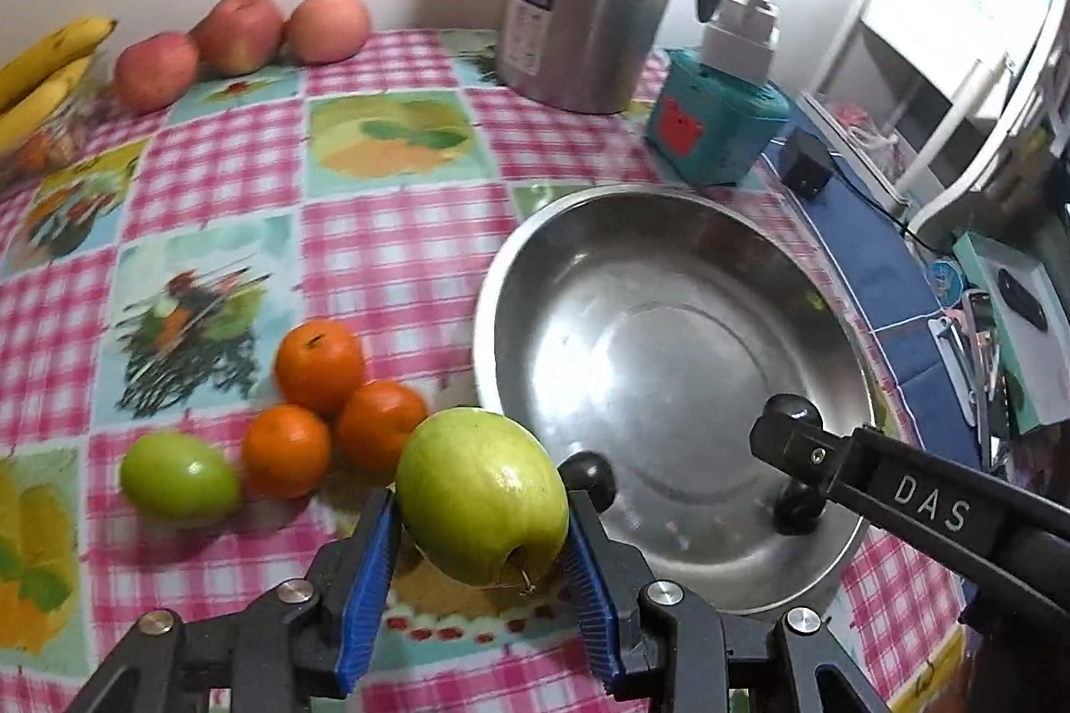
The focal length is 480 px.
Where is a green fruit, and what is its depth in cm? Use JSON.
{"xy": [480, 492], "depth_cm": 9.7}
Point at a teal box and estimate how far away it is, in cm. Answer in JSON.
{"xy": [709, 123], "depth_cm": 26.5}
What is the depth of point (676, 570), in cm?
18.9
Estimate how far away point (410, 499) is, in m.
0.10
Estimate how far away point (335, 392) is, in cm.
18.6
